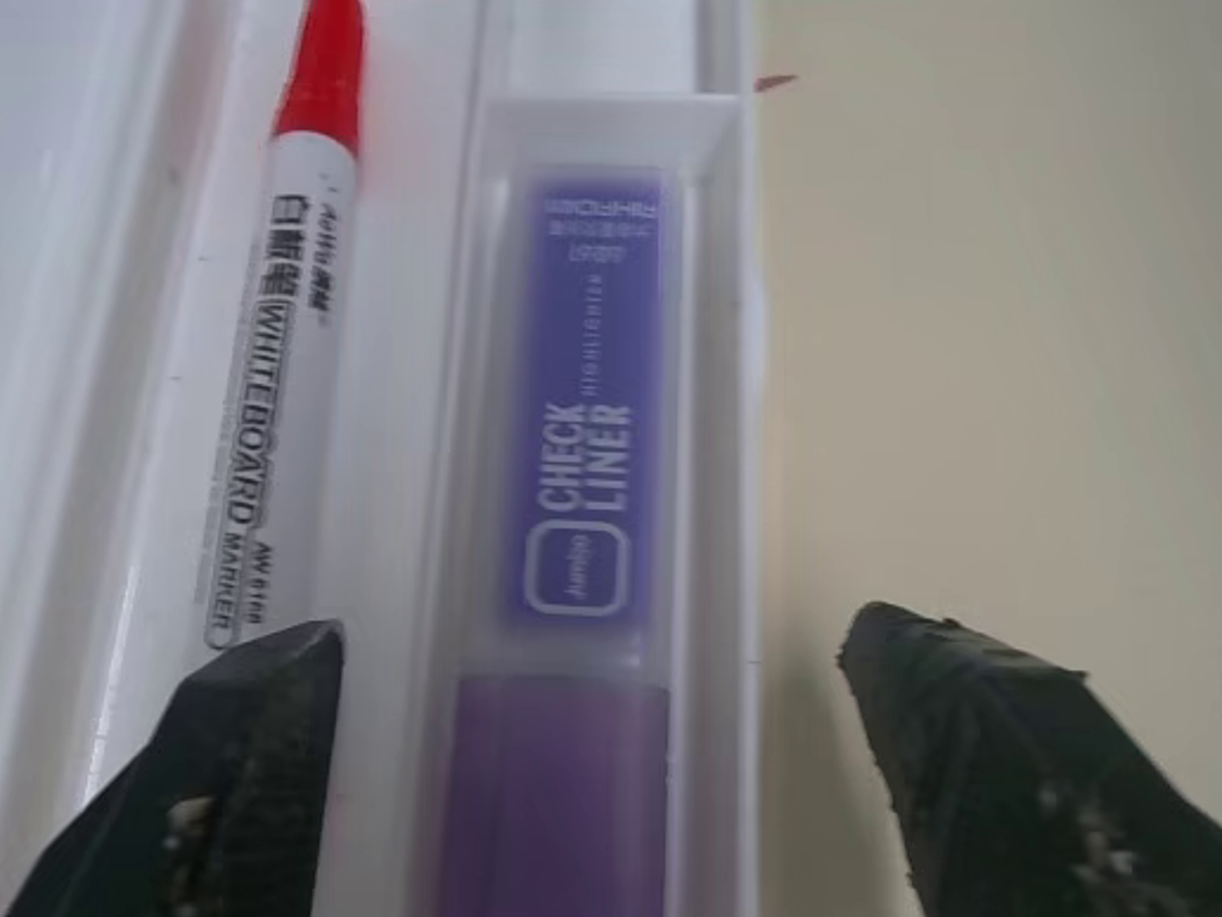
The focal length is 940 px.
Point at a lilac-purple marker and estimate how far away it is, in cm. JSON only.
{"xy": [555, 839], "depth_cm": 10.5}
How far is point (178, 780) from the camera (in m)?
0.071
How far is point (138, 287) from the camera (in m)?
0.136
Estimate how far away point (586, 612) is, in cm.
11.1
